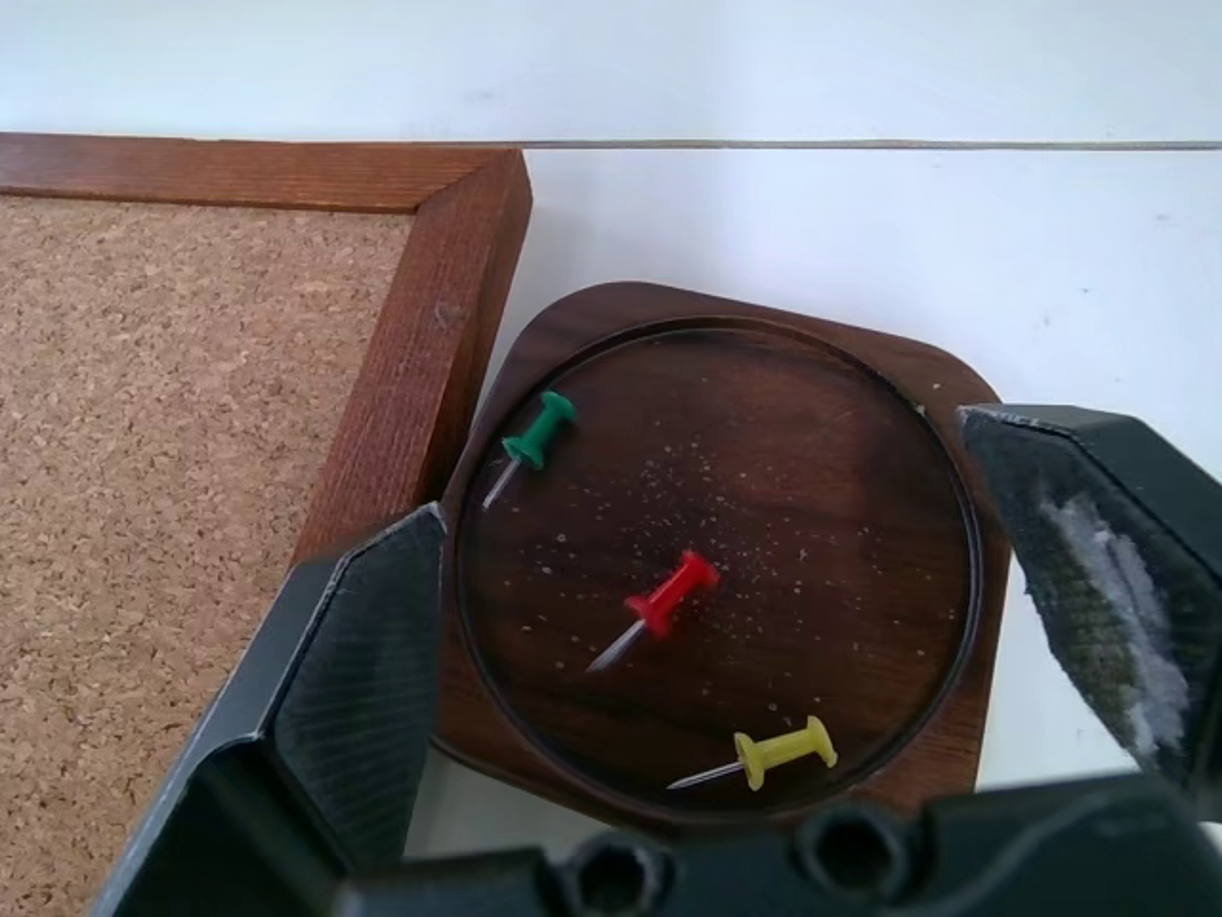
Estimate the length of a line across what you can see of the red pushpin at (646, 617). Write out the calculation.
Physical size: about 2.9 cm
Edge pixels: (586, 670), (709, 564)
Size in the image = sqrt((709 - 586)^2 + (670 - 564)^2) = 162 px
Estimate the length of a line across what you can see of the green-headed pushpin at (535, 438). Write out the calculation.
Physical size: about 2.4 cm
Edge pixels: (485, 497), (567, 402)
Size in the image = sqrt((567 - 485)^2 + (497 - 402)^2) = 125 px
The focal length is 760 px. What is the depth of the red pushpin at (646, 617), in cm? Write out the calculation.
Distance from the camera = focal length * physical size / size in the image = 760 * 2.9 / 162 = 13.6 cm
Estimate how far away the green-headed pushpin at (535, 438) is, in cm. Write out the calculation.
Distance from the camera = focal length * physical size / size in the image = 760 * 2.4 / 125 = 14.6 cm
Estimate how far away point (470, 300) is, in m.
0.157
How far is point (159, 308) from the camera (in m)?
0.168
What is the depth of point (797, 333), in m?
0.155
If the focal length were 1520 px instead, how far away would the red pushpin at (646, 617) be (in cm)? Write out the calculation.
Distance from the camera = focal length * physical size / size in the image = 1520 * 2.9 / 162 = 27.2 cm
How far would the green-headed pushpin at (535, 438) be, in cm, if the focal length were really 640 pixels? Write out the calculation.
Distance from the camera = focal length * physical size / size in the image = 640 * 2.4 / 125 = 12.3 cm
